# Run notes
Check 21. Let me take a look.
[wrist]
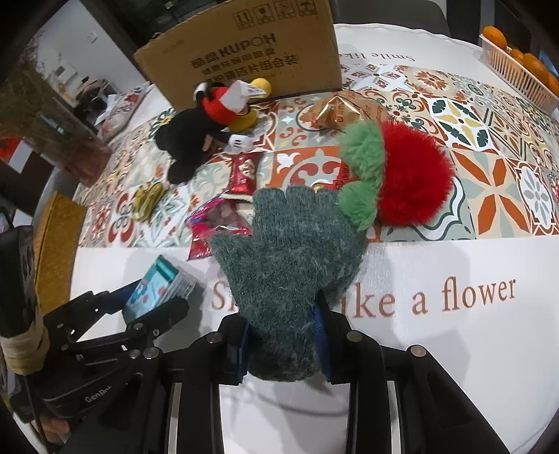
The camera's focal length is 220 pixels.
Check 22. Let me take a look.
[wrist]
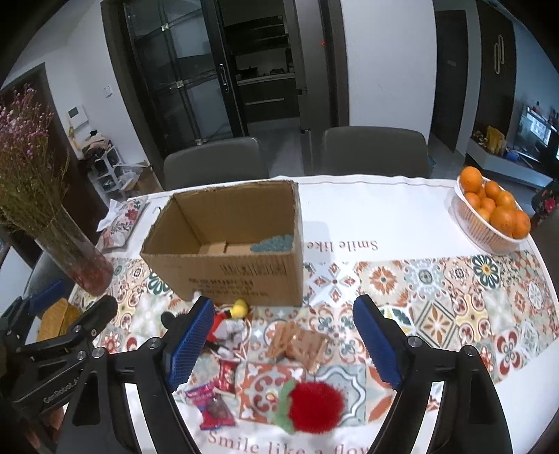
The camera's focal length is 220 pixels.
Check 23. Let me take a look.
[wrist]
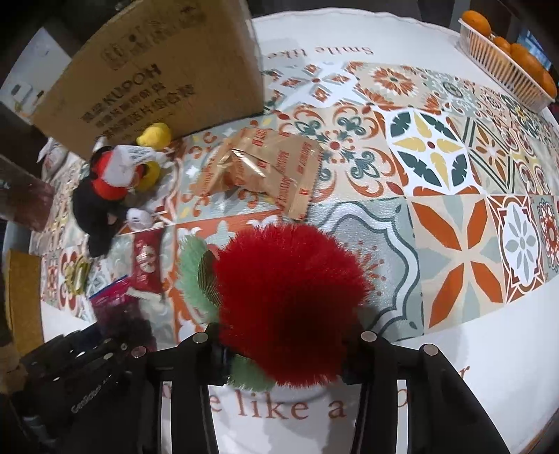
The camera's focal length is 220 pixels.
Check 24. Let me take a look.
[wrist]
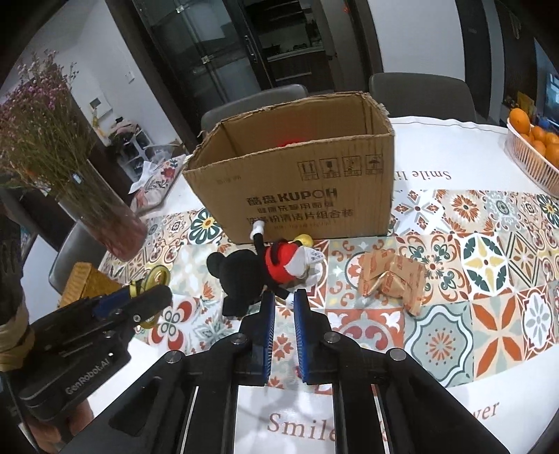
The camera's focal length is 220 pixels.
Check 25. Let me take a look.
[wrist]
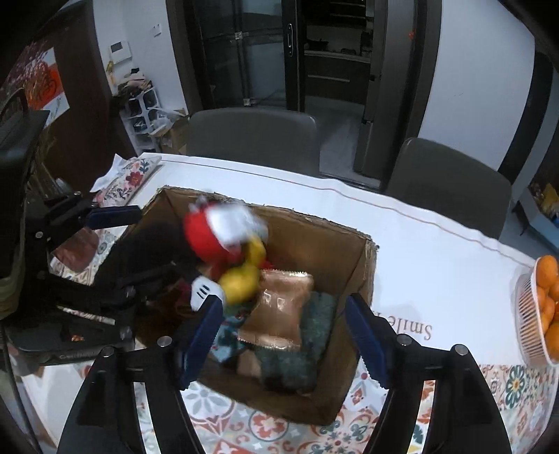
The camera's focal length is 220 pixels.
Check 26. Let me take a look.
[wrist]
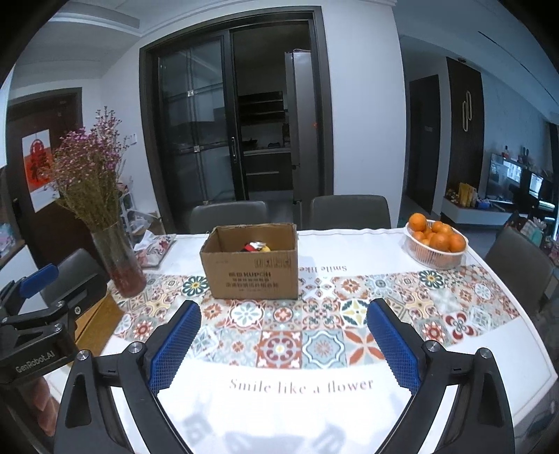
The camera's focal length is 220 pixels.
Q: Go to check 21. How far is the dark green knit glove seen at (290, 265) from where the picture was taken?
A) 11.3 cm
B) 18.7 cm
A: A)
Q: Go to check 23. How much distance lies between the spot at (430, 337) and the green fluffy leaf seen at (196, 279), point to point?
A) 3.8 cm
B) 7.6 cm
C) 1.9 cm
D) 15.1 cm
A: D)
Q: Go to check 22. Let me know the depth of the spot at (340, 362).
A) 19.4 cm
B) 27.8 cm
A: B)
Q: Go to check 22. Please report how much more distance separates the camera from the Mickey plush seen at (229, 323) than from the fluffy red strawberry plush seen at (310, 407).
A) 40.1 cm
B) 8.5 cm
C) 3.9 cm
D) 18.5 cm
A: B)
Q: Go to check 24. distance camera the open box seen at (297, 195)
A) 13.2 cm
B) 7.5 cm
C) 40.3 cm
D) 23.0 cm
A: D)
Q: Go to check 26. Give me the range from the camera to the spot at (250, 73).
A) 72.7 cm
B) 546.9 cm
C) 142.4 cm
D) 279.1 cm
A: D)
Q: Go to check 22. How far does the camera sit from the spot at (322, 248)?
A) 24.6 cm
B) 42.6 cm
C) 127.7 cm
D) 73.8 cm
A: B)
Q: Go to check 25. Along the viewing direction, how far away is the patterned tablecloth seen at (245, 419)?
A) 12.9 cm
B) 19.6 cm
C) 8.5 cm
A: B)
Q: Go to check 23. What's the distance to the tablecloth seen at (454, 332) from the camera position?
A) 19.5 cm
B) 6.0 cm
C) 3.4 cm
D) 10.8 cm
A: D)
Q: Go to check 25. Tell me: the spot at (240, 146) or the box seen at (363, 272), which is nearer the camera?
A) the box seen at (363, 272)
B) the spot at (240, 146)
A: A)
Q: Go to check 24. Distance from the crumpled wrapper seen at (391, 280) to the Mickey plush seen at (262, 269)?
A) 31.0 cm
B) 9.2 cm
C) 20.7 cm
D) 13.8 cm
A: D)
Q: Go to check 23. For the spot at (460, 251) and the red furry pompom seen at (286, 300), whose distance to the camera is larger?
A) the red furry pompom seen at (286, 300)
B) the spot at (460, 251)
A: B)
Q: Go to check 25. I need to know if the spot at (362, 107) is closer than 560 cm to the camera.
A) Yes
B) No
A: A)
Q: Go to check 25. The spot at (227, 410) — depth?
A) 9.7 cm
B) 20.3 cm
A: B)
